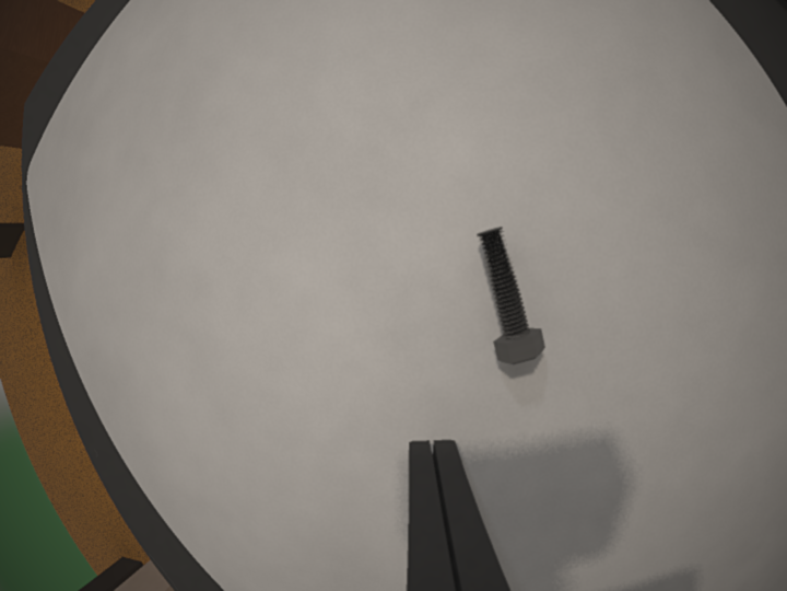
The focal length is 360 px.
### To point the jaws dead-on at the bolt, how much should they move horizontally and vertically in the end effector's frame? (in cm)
right: 1.5 cm and up: 3.5 cm

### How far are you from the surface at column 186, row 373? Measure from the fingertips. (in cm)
8.0 cm

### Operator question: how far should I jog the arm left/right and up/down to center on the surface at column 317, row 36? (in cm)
left: 2.9 cm and up: 10.3 cm

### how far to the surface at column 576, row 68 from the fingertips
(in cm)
9.8 cm

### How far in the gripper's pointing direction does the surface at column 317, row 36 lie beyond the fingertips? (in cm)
3.1 cm

